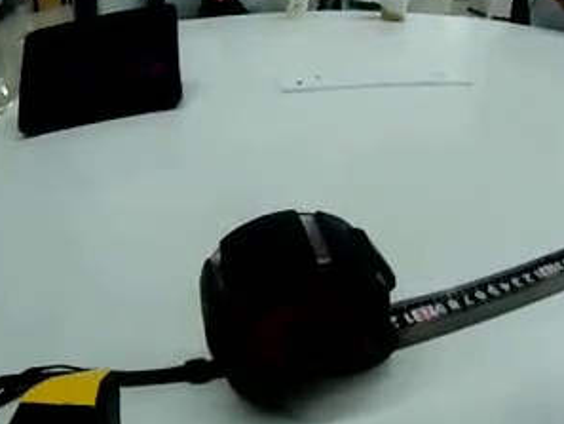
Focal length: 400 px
Operator: How much more distant than the point at (x=447, y=369) is the point at (x=131, y=149)? (Unit: centimeters) Answer in JSON.
Robot: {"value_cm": 21.5}
Operator: What distance is the point at (x=37, y=149) from the camera at? (Unit: centimeters) Answer in JSON.
Robot: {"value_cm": 42.9}
Operator: For this image, determine the depth of the tape measure @ (x=302, y=305). (Unit: centimeters) Answer in JSON.
Robot: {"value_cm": 15.2}
Operator: depth of the point at (x=517, y=122)
(Unit: centimeters) Answer in JSON.
Robot: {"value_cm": 44.7}
Operator: From the camera's point of view, is the point at (x=318, y=63) or the point at (x=344, y=27) farther away? Answer in JSON.
Robot: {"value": "point at (x=344, y=27)"}
Operator: Can you tell if the point at (x=52, y=177) is more than 20 cm away from the camera? Answer in JSON.
Robot: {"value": true}
Operator: If I drew a straight line from the point at (x=37, y=149) to the tape measure @ (x=302, y=305), how long would it be? (Unit: centimeters) Answer in JSON.
Robot: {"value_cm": 43.4}
